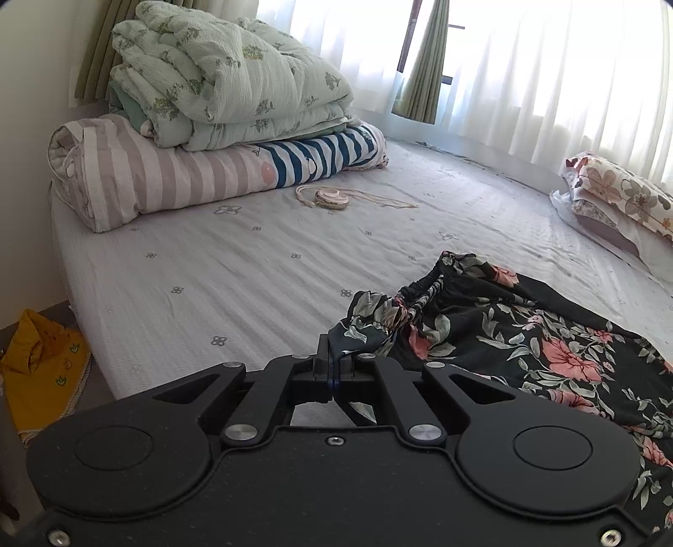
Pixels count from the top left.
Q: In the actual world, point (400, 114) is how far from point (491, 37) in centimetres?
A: 72.4 cm
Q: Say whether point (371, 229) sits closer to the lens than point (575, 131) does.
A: Yep
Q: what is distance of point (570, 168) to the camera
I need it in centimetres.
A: 117.9 cm
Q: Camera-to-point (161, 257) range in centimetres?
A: 34.4 cm
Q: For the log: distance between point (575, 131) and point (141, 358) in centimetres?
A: 185.1 cm
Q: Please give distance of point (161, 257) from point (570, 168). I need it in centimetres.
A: 166.0 cm
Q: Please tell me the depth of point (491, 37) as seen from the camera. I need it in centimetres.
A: 121.5 cm
